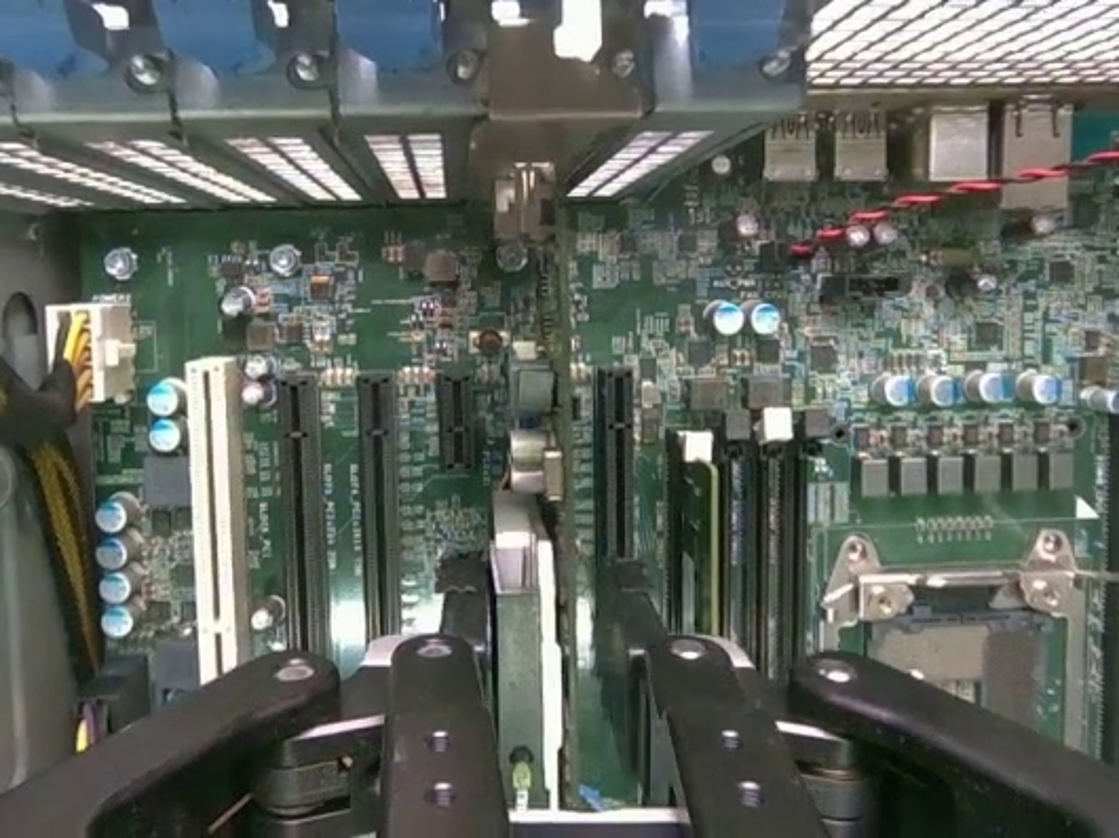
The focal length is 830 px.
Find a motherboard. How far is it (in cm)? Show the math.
Pixel: (837, 404)
Edge pixels: (104, 536), (1109, 424)
Span in pixels = sqrt((1109 - 104)^2 + (536 - 424)^2) = 1011 px
True span ≈ 27.3 cm
Depth = focal length * true span / span in pixels = 830 * 27.3 / 1011 = 22.4 cm
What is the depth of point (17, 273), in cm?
19.6
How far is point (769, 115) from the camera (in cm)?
11.2
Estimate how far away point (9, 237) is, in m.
0.192
